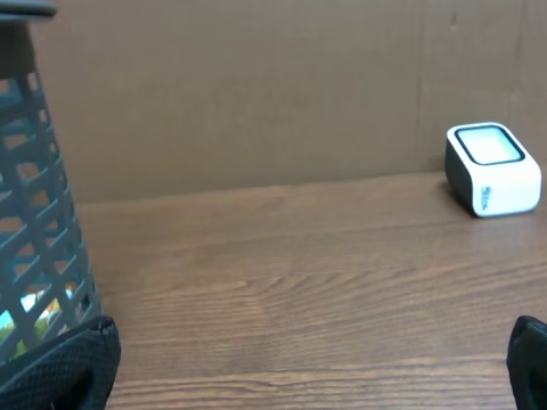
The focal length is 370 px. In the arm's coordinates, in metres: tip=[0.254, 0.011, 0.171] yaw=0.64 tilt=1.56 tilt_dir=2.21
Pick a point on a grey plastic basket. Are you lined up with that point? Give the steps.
Grey plastic basket: at (13, 245)
Where the gripper would land if it went straight down: below the image
Gap right in the image ≈ -0.170 m
Gap up in the image ≈ 0.105 m
Image right, in the arm's axes = (cos(yaw), sin(yaw)) = (cos(0.64), sin(0.64)) = (0.802, 0.597)
Image up, in the arm's axes = (-sin(yaw), cos(yaw)) = (-0.597, 0.802)
Move = gap right * image right + gap up * image up = -0.170 * (0.802, 0.597) + 0.105 * (-0.597, 0.802) = (-0.199, -0.017) m
Target = tip + move = (0.254, 0.011) + (-0.199, -0.017) = (0.055, -0.006) m
Distance to move = sqrt((-0.199)^2 + (-0.017)^2) = 0.200 m
Lined up (within 0.02 m)? 0.200 >= 0.02, so no
